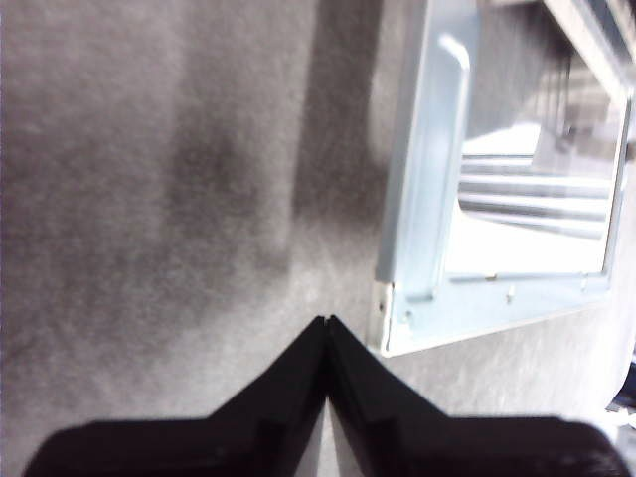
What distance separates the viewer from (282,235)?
14.9cm

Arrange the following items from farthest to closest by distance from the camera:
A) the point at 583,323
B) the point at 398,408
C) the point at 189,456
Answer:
the point at 583,323 > the point at 398,408 > the point at 189,456

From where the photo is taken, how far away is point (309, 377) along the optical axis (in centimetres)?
9.4

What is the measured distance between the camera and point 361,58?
0.544 ft

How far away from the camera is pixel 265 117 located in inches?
5.42

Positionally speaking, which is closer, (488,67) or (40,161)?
(40,161)

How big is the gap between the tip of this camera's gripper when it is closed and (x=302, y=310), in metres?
0.040

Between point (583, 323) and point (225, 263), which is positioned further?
point (583, 323)

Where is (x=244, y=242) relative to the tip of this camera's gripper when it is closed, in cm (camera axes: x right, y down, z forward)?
(-2.6, -2.8, 1.5)

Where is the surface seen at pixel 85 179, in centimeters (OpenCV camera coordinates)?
(-5.4, -1.4, 10.3)

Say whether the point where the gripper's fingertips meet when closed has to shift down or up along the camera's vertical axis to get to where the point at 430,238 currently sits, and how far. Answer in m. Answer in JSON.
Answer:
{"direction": "up", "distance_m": 0.030}

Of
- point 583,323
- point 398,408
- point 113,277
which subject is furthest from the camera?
point 583,323

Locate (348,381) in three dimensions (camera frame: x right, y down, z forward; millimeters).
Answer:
(5, 29, 92)

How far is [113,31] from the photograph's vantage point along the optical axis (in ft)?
0.337

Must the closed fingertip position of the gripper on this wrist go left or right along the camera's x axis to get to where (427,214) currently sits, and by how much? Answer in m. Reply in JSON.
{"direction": "right", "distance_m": 0.027}

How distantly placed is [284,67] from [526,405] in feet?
1.158

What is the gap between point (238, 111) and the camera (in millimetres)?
130

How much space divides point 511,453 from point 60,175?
0.100 metres

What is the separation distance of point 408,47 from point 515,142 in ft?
0.609

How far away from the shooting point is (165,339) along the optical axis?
0.123 meters

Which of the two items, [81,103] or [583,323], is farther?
[583,323]

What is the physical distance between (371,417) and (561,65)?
13.03 inches

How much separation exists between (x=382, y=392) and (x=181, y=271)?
0.216ft

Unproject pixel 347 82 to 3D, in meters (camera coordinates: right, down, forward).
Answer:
(0.008, -0.056, 0.162)

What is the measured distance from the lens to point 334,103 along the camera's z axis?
0.521 ft

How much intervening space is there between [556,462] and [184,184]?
103 mm

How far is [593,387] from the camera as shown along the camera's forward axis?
0.589 metres
